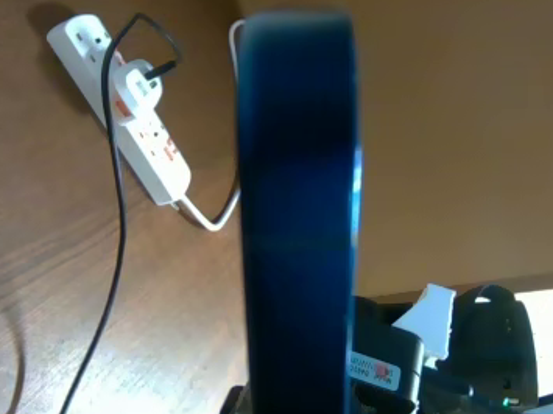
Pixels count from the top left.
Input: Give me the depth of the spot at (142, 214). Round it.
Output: 55 cm
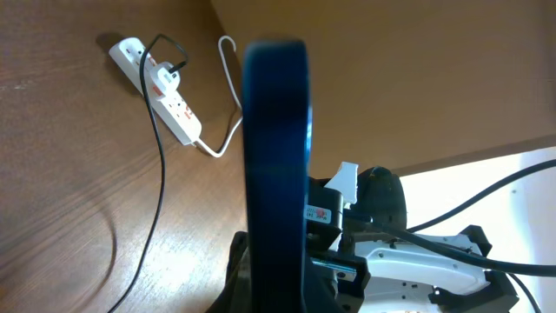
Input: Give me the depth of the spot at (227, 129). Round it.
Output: 72 cm
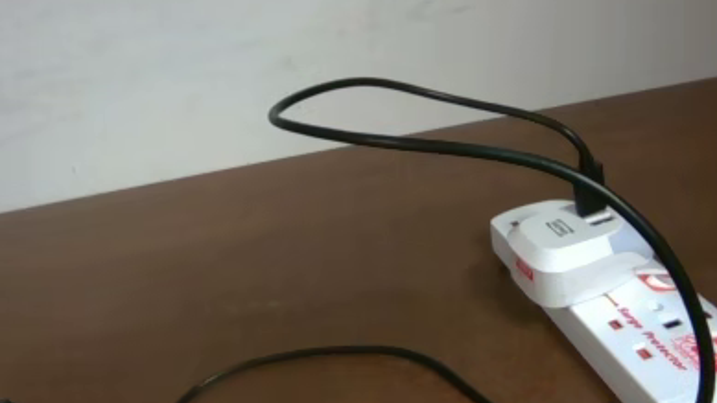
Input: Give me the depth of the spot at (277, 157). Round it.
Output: 63 cm
